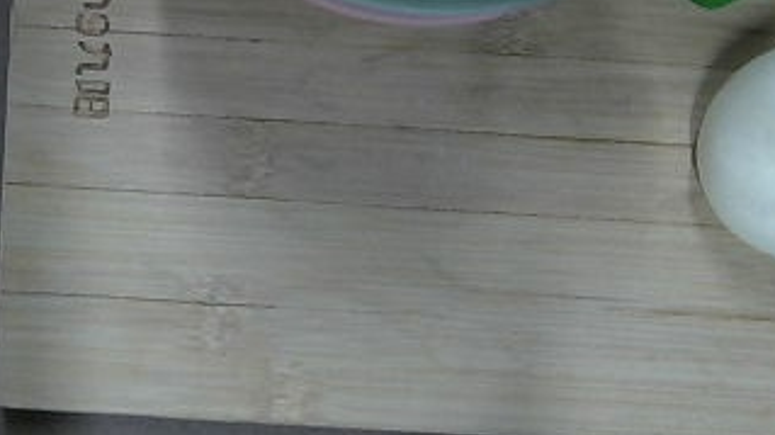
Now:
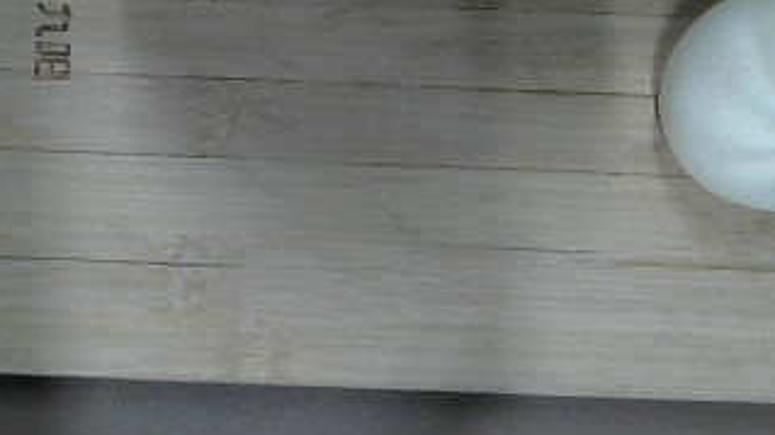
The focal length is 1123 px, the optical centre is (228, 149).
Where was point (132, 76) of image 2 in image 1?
[171, 115]
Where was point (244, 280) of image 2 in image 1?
[278, 321]
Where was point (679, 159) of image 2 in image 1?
[716, 211]
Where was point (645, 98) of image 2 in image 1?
[682, 148]
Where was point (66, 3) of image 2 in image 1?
[107, 42]
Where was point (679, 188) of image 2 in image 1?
[714, 238]
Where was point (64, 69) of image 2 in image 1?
[103, 107]
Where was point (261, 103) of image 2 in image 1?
[299, 145]
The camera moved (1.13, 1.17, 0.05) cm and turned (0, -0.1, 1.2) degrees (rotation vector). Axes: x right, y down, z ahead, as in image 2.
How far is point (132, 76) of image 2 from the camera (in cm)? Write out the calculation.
In image 1: (171, 115)
Lens distortion: small
With the camera's turn undone = (171, 115) rotated by (0, 0.1, -1.2) degrees = (172, 116)
Disparity in x = 172 - 132 = 40 px
Pixels from centre = 172 - 228 = -56 px
Depth = (focal length * move right - pixels from centre * move ahead) / disparity = (1123 * 1.13 - (-56) * 0.05) / 40 = (1268.99 - (-2.8)) / 40 = 1271.79 / 40 = 31.8 cm
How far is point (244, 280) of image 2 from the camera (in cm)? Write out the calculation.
In image 1: (278, 321)
Lens distortion: small
With the camera's turn undone = (278, 321) rotated by (0, 0.1, -1.2) degrees = (284, 320)
Disparity in x = 284 - 244 = 40 px
Pixels from centre = 284 - 228 = 56 px
Depth = (focal length * move right - pixels from centre * move ahead) / disparity = (1123 * 1.13 - 56 * 0.05) / 40 = (1268.99 - 2.8) / 40 = 1266.19 / 40 = 31.7 cm
